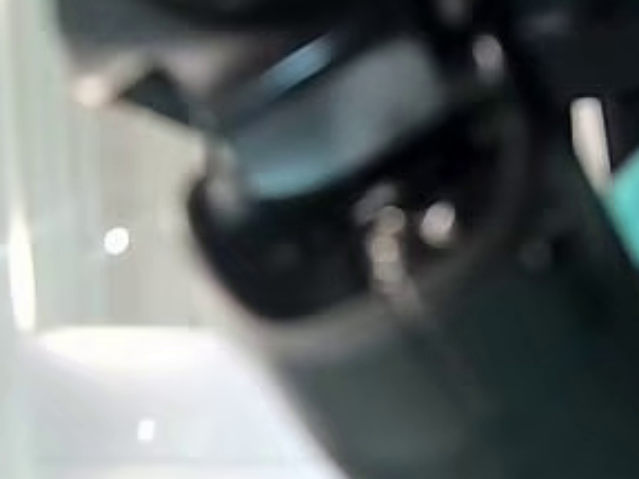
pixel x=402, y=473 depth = 6.5 centimeters
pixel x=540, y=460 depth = 6.1 centimeters
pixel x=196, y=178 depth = 7.2 centimeters
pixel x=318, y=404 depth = 6.5 centimeters
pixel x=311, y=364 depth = 6.2 centimeters
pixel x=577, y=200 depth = 5.4 centimeters
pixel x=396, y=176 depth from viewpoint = 6.0 centimeters
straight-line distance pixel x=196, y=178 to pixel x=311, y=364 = 2.3 centimeters
